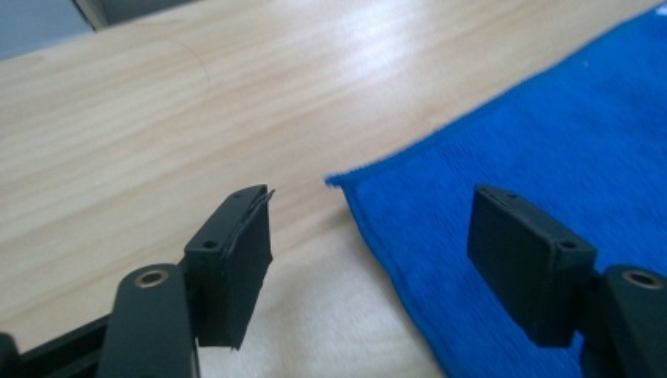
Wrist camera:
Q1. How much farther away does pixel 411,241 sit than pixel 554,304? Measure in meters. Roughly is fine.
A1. 0.07

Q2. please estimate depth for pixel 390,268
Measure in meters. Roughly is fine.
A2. 0.13

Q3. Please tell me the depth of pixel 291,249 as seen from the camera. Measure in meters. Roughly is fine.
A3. 0.14

